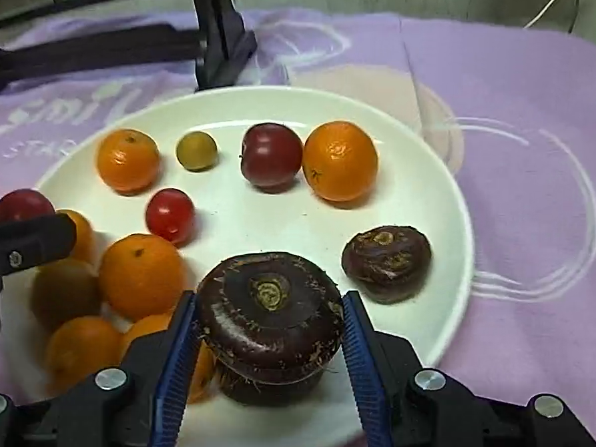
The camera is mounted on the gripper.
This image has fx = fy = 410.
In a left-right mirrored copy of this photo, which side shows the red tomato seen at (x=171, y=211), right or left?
Right.

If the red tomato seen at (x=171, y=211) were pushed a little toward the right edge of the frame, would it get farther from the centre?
No.

